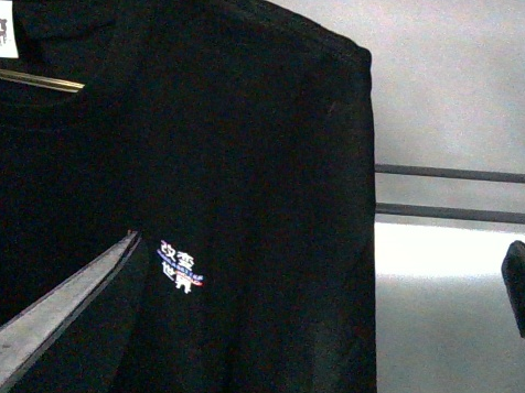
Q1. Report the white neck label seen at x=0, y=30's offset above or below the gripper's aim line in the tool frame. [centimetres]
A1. 1.2 cm up

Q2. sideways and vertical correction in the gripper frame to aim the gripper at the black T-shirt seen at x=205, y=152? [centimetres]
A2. 5.3 cm to the left / 5.2 cm down

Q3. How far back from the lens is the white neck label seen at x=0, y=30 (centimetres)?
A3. Approx. 24.7 cm

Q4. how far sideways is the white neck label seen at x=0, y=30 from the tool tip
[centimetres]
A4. 16.9 cm to the left

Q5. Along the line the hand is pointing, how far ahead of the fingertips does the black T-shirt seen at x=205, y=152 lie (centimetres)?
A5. Approx. 14.6 cm

